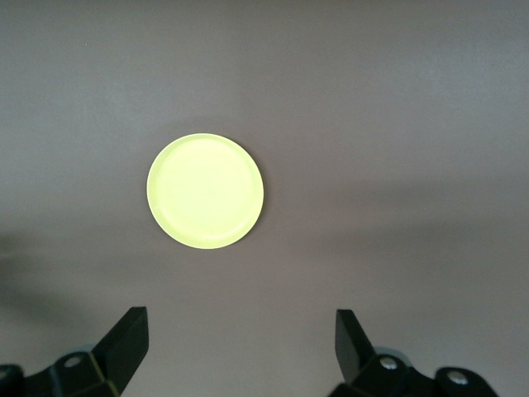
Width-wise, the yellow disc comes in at 18.9 cm.
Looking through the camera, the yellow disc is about 52.1 cm away.
